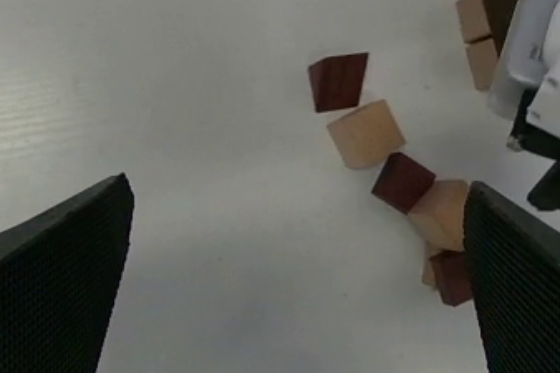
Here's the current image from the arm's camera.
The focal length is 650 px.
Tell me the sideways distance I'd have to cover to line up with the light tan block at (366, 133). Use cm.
Right by 3cm.
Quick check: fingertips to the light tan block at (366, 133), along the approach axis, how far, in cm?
15cm.
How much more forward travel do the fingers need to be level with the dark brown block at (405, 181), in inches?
5in.
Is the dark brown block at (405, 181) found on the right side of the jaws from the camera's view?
Yes.
